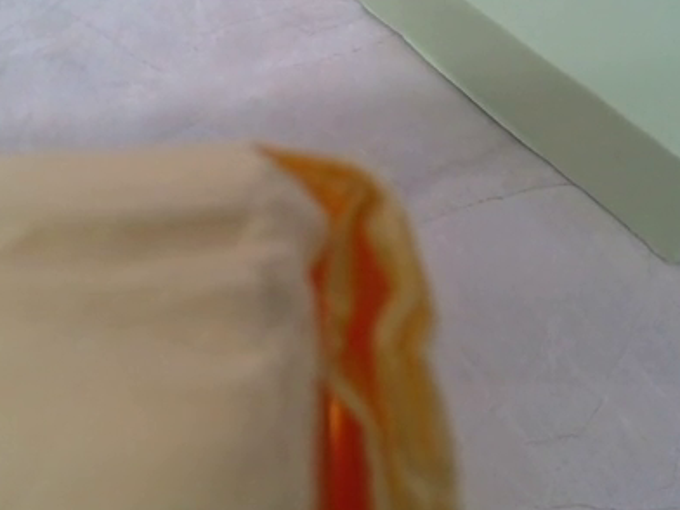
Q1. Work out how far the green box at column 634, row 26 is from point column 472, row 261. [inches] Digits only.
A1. 2.9

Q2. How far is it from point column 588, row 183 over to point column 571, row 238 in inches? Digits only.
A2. 0.6

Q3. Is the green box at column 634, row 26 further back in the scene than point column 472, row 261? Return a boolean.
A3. False

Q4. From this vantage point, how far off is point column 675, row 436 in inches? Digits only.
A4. 6.6

